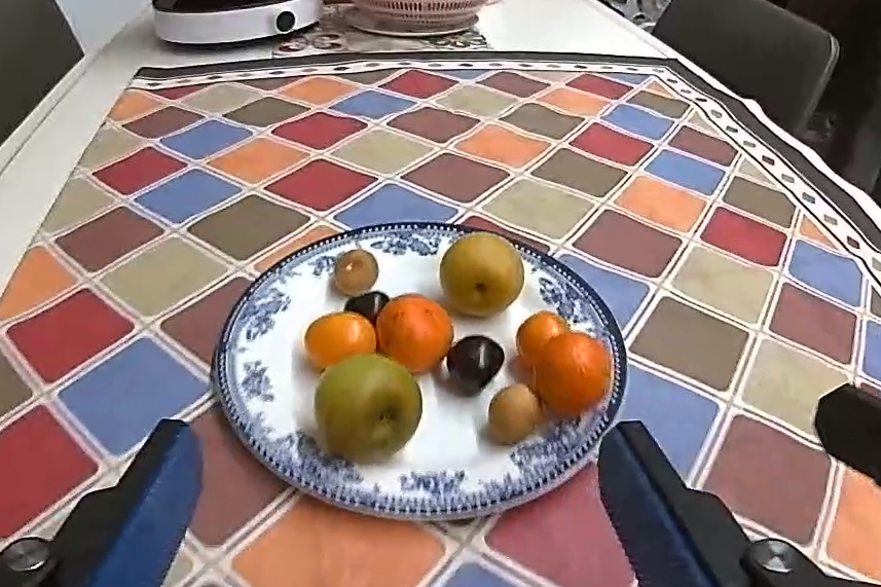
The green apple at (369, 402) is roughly 5 centimetres across.
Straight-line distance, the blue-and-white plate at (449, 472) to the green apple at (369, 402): 5 centimetres.
